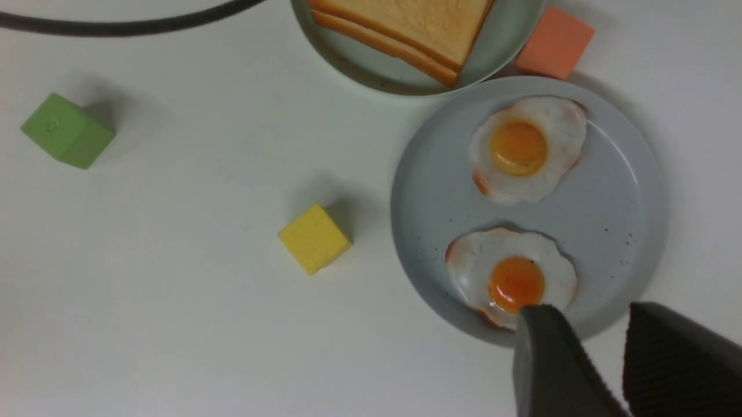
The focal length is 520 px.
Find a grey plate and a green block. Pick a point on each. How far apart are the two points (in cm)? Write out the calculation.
Grey plate: at (601, 216), depth ≈ 37.6 cm
Green block: at (71, 135), depth ≈ 35.5 cm
Offset in the image plane ≈ 36.9 cm
Depth offset = 37.6 - 35.5 = 2.1 cm
Distance = sqrt(offset in the image plane^2 + depth offset^2) = sqrt(36.9^2 + 2.1^2) = 37.0 cm
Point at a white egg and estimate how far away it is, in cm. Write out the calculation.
Position in the image: (511, 273)
Edges: (458, 293), (562, 255)
Size in pixels = sqrt((562 - 458)^2 + (293 - 255)^2) = 111 px
Actual size ≈ 7.7 cm
Depth = focal length * actual size / size in pixels = 520 * 7.7 / 111 = 36.1 cm
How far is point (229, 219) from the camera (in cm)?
38.5
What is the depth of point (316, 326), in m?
0.38
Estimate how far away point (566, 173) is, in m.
0.38
